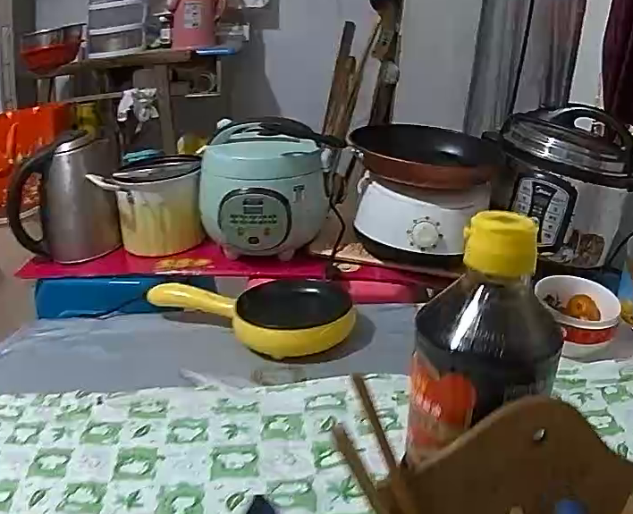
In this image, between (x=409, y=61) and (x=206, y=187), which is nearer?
(x=206, y=187)

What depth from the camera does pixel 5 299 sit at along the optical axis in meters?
1.802

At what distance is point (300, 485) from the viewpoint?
0.435 m

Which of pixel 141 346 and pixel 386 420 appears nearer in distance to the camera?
pixel 386 420

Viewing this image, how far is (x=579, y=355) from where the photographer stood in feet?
2.004

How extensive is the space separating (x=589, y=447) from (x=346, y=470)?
0.263 m

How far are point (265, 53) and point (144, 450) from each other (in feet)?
6.836

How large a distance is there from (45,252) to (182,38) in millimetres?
1226

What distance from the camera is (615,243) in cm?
83.8

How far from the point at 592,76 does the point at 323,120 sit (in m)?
1.460

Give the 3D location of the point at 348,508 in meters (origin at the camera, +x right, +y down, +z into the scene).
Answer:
(0.021, 0.200, 0.408)

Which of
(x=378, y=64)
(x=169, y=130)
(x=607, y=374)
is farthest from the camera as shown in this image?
(x=378, y=64)

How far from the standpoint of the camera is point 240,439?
0.494 metres

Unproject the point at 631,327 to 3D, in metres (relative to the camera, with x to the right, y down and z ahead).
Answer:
(0.439, 0.087, 0.676)

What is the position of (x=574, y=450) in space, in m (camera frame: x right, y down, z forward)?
(0.122, 0.090, 0.229)

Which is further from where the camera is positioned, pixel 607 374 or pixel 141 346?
pixel 141 346

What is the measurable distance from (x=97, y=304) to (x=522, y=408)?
812mm

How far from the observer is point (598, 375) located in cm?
58.0

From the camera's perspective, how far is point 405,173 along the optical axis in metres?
0.815

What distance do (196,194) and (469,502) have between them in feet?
2.536

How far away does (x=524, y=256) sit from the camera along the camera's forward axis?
0.788 ft

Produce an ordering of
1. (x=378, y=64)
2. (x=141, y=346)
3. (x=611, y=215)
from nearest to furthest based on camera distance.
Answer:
1. (x=141, y=346)
2. (x=611, y=215)
3. (x=378, y=64)

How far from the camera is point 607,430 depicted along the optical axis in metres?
0.486
